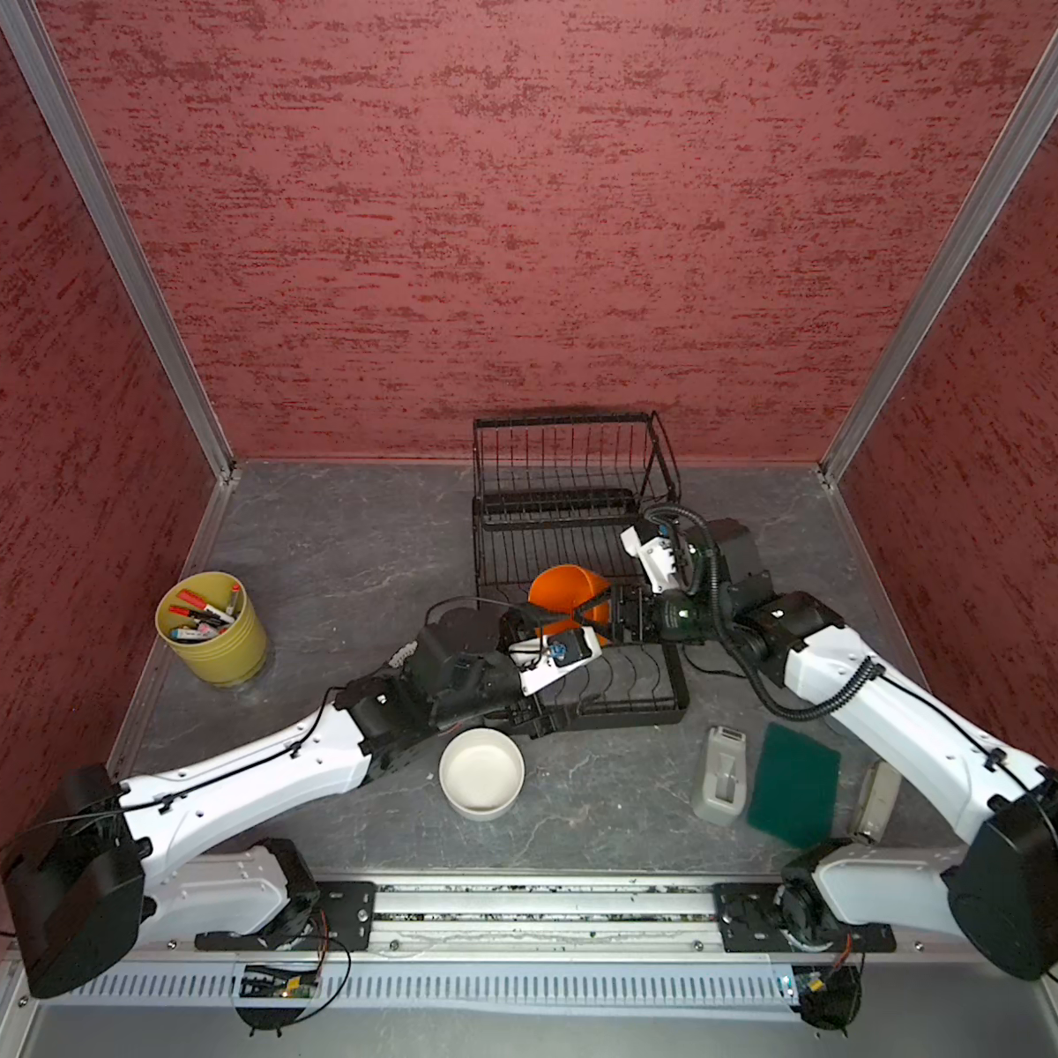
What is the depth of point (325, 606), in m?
1.04
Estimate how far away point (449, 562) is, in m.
1.09
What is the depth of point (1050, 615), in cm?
78.6
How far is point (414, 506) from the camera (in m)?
1.18
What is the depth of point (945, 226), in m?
0.92
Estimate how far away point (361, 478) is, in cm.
121.6
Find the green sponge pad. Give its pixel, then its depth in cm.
(794, 791), 85.2 cm
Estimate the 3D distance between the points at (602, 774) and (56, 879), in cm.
62.3
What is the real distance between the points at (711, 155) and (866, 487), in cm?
67.1
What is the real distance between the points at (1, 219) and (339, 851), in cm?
83.8
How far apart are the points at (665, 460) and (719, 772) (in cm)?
42.4
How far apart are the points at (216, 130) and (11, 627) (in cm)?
66.0
